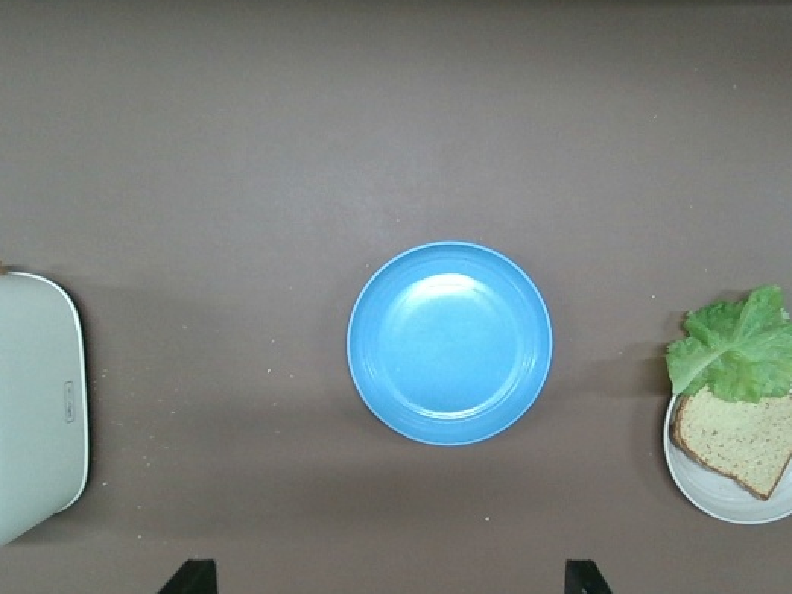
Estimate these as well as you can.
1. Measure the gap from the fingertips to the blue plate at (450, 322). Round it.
approx. 43cm
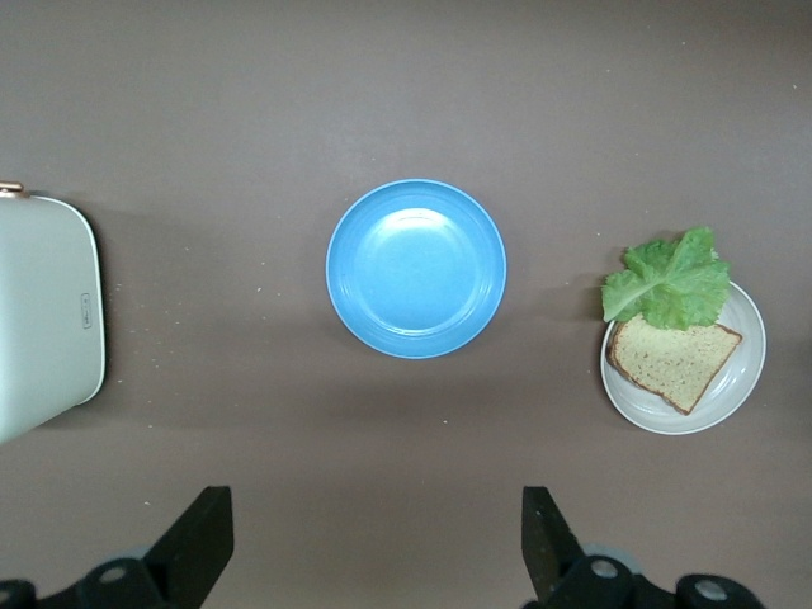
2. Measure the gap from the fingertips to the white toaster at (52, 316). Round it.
approx. 45cm
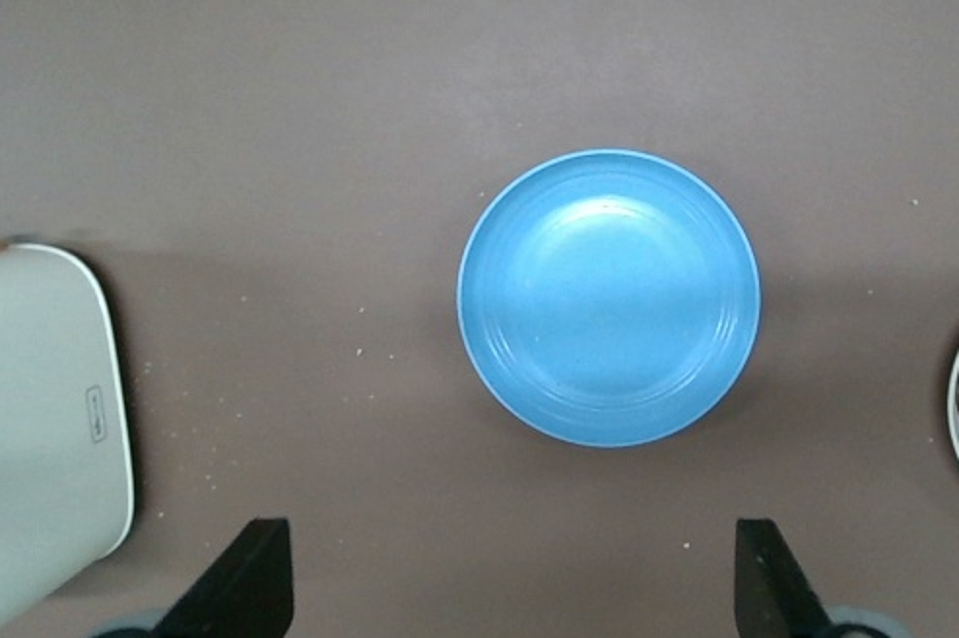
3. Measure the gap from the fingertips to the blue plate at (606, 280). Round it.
approx. 35cm
